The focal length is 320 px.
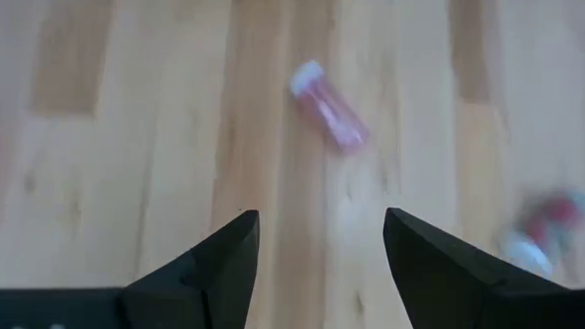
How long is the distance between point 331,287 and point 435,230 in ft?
0.466

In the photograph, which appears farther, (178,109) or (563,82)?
(563,82)

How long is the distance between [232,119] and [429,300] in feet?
0.596

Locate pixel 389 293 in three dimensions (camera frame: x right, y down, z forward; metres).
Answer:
(0.066, 0.088, 0.214)

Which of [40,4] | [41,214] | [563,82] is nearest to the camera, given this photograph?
[41,214]

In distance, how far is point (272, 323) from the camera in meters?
0.205

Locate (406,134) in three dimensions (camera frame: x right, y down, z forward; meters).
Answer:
(0.084, -0.022, 0.235)

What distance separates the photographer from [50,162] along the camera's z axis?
0.697ft

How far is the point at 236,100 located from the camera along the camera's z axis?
0.755ft

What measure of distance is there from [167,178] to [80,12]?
0.462 feet

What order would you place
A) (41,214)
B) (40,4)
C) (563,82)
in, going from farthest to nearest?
(563,82) > (40,4) > (41,214)

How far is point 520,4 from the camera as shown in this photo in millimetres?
263

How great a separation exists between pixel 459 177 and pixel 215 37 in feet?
0.679

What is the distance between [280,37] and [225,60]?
0.045 m

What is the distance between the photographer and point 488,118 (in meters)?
0.242

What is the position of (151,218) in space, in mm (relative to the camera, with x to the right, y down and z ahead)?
(-94, 36, 211)

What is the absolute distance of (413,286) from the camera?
0.271 ft

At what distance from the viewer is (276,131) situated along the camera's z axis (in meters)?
0.228

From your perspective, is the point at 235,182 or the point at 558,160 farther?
the point at 558,160

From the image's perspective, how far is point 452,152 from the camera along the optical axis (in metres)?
0.235

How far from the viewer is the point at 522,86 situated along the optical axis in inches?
9.82

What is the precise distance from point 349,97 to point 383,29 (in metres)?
0.064

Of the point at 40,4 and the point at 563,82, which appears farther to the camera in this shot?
the point at 563,82
